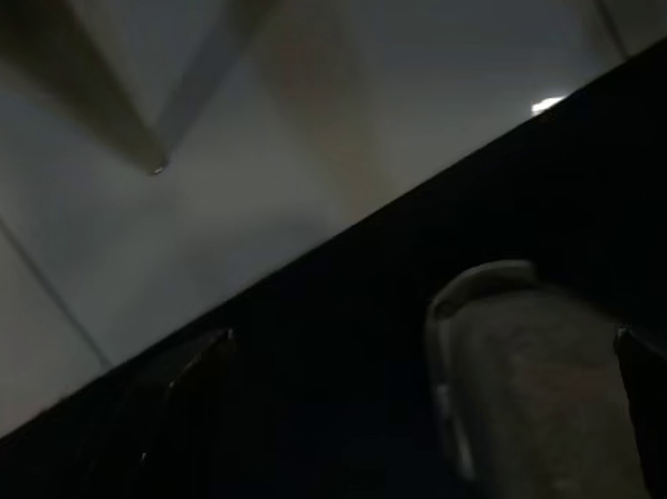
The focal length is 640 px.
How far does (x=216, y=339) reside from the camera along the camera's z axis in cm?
10.3

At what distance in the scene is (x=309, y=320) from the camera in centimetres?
47.5

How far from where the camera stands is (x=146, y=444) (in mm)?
75

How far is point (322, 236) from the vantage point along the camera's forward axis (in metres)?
0.46
